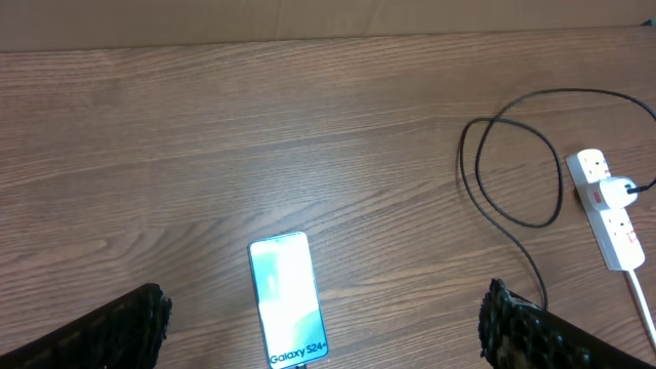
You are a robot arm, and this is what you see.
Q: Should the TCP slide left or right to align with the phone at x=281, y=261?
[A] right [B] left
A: B
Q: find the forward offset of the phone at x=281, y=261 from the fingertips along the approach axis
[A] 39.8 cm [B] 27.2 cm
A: B
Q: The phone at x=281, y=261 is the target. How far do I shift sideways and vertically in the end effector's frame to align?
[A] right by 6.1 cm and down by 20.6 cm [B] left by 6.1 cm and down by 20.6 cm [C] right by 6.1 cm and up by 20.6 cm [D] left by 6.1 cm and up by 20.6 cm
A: B
